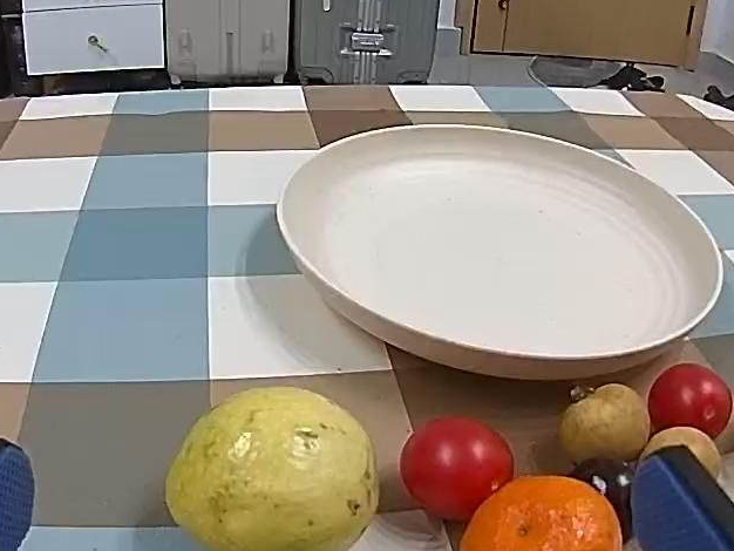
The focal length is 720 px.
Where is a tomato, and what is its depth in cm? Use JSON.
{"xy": [457, 462], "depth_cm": 23.9}
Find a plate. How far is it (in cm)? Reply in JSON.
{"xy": [483, 250], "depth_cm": 41.8}
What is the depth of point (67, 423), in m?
0.29
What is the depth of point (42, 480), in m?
0.26
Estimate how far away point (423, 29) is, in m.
2.17
